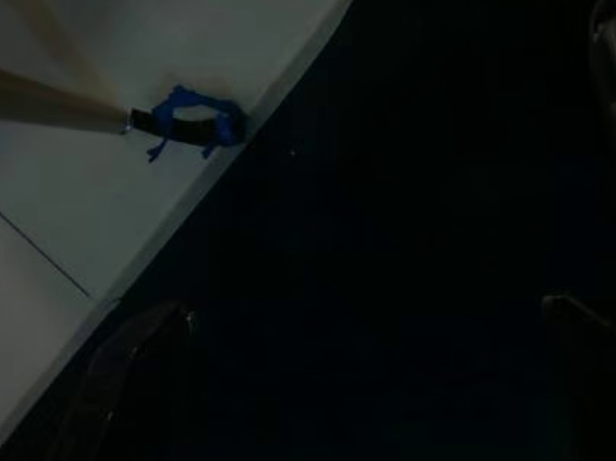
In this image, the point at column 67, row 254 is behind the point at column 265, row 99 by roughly 4.0 inches.
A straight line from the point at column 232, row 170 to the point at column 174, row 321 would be 18.1 inches long.
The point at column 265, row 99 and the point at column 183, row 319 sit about 17.5 inches from each other.
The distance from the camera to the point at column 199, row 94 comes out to 21.4 inches.
